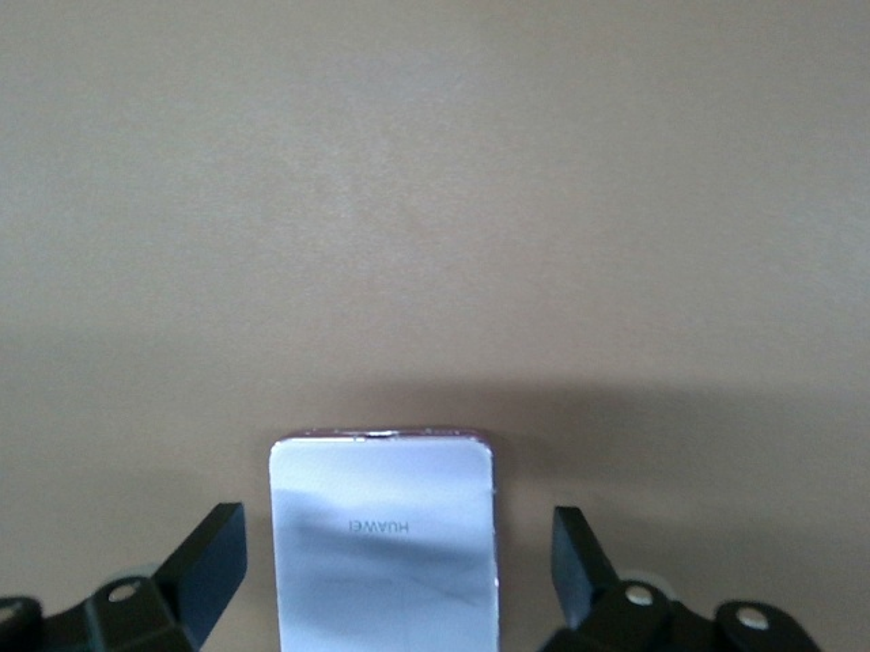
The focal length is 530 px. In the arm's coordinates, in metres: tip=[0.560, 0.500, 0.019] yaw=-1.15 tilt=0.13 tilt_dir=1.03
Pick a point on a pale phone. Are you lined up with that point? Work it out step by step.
Pale phone: pixel (382, 539)
Going straight down, the gripper lands at: (407, 510)
Error right in the image ~ -0.009 m
Error up in the image ~ -0.010 m
Image right, in the arm's axes = (cos(yaw), sin(yaw)) = (cos(-1.15), sin(-1.15)) = (0.408, -0.913)
Image up, in the arm's axes = (-sin(yaw), cos(yaw)) = (0.913, 0.408)
Move = error right * image right + error up * image up = -0.009 * (0.408, -0.913) + (-0.010) * (0.913, 0.408) = (-0.013, 0.004) m
New position = tip + move = (0.560, 0.500) + (-0.013, 0.004) = (0.547, 0.504) m
Distance to move = sqrt((-0.013)**2 + 0.004**2) = 0.014 m
Lined up (within 0.02 m)? 0.014 < 0.02, so yes
